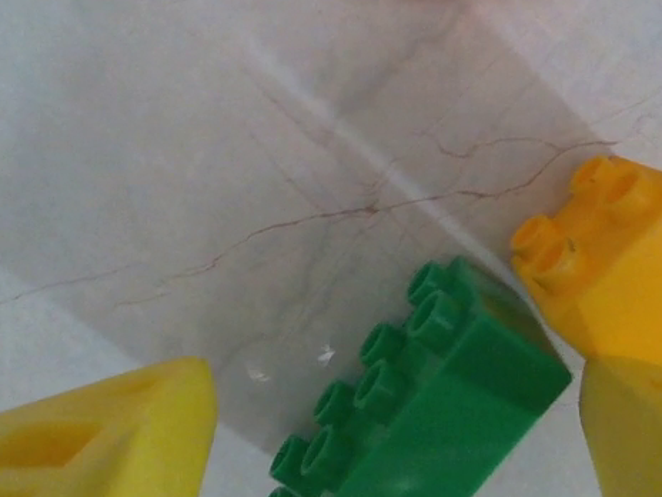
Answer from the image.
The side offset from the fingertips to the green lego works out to 0.004 m right.
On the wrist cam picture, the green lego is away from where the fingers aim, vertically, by 0.002 m down.
